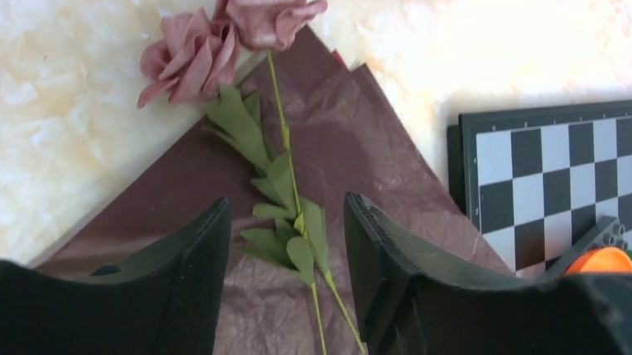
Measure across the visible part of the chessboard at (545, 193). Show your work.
Actual span ≈ 12.4 cm
Opposite edges: (539, 108), (551, 263)
Span in the image = √((551 − 539)² + (263 − 108)²) = 155 px
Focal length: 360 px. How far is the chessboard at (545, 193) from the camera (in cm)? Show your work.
Distance from the camera = focal length × actual span ÷ span in the image = 360 × 12.4 ÷ 155 = 28.8 cm
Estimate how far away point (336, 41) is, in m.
0.22
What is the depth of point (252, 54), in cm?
18.8
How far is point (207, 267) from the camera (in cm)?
10.2
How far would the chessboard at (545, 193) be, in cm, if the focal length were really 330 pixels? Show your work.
Distance from the camera = focal length × actual span ÷ span in the image = 330 × 12.4 ÷ 155 = 26.4 cm
